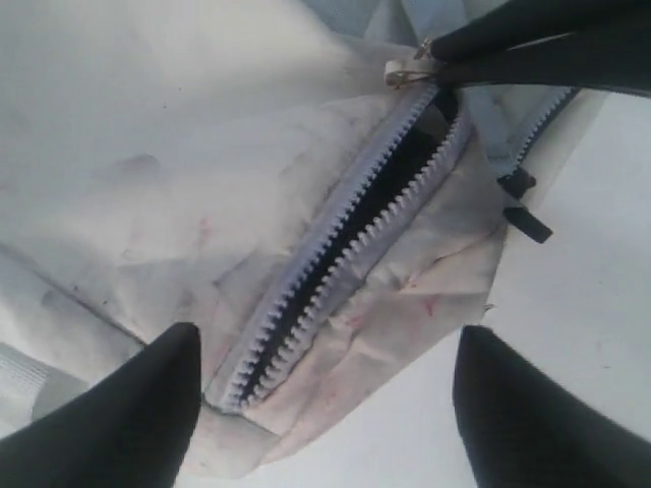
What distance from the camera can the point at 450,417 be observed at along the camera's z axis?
30.1 centimetres

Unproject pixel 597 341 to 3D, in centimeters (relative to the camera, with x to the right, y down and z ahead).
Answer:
(16.5, 7.2, 30.4)

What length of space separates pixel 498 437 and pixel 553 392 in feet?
0.048

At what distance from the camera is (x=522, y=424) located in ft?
0.275

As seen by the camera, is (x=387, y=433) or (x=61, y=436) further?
(x=387, y=433)

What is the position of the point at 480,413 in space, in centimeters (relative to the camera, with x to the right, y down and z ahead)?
(3.2, 3.9, 10.2)

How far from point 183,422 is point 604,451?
7.6 cm

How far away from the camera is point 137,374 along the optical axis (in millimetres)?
89

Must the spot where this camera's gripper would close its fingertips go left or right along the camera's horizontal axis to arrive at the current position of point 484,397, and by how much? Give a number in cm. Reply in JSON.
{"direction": "right", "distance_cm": 3.0}

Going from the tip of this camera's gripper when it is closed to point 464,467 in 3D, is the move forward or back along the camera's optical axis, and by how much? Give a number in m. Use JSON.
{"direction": "forward", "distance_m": 0.178}

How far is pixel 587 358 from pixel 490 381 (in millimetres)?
247

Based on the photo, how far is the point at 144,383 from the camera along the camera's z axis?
0.086 m

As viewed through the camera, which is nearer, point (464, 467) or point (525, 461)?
point (525, 461)

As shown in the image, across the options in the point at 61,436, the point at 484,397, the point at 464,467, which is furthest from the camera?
the point at 464,467

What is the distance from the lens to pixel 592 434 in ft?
0.247

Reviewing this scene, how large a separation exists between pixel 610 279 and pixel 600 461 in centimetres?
27.9

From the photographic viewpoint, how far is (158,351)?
0.098 m

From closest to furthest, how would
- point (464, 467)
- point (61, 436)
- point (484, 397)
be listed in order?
1. point (61, 436)
2. point (484, 397)
3. point (464, 467)

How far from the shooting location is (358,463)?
29.8cm

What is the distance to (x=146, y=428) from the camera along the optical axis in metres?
0.084

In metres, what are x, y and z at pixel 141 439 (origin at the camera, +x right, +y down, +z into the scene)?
(-0.029, 0.035, 0.082)

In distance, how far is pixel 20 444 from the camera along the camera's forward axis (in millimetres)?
69

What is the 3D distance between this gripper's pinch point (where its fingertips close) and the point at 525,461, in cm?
4.9

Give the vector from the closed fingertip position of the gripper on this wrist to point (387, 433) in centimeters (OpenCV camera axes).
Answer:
(3.6, 9.4, 18.0)

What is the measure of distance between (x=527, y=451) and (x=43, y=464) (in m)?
0.071
